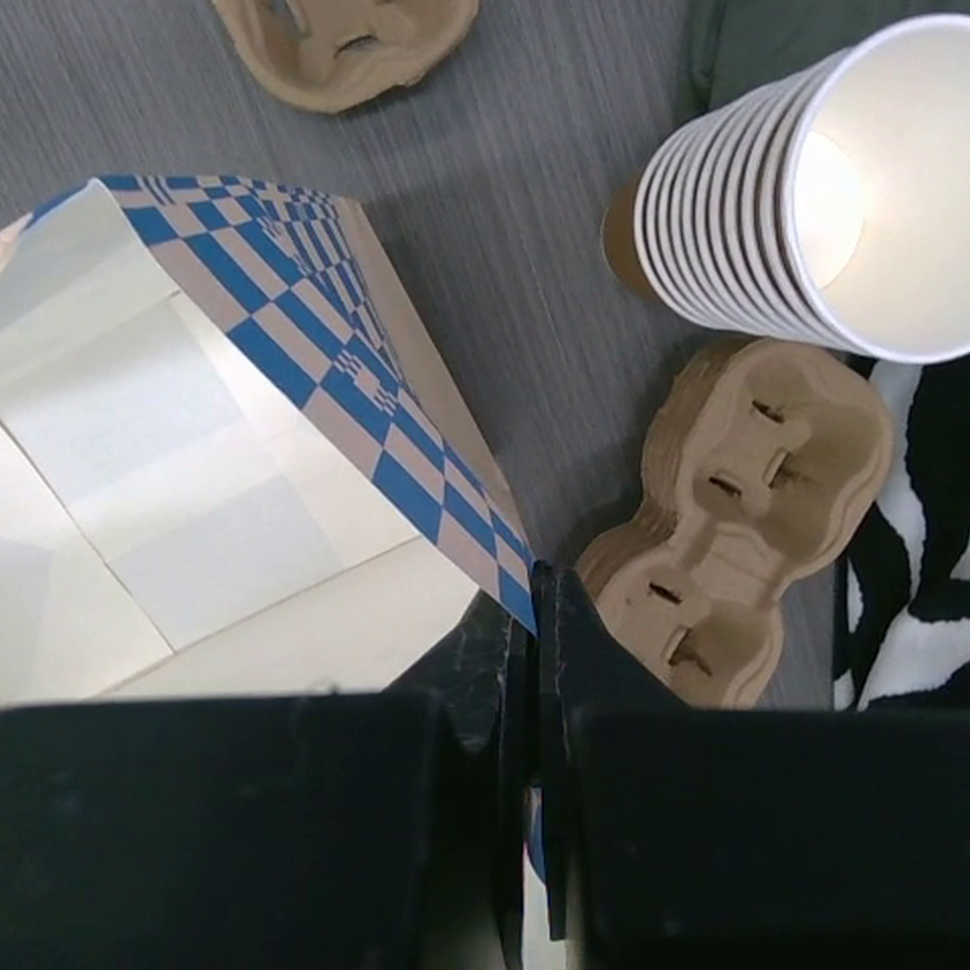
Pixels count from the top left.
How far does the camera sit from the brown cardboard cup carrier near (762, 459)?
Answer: Around 415 millimeters
